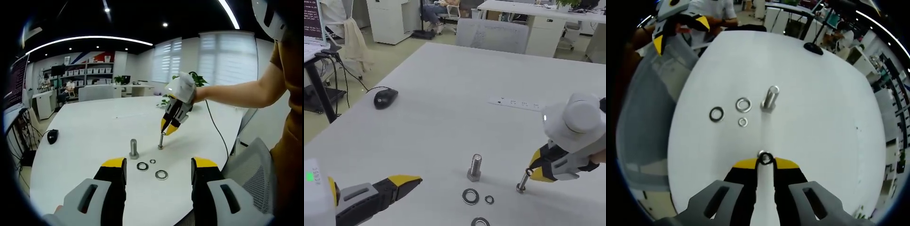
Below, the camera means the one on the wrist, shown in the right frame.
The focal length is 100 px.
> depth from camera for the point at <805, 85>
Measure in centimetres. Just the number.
26.3
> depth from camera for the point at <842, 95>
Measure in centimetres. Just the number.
28.4
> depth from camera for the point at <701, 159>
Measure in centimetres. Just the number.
16.2
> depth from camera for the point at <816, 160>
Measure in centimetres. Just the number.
19.0
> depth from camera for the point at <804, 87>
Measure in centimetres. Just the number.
26.0
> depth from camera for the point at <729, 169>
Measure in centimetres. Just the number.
16.5
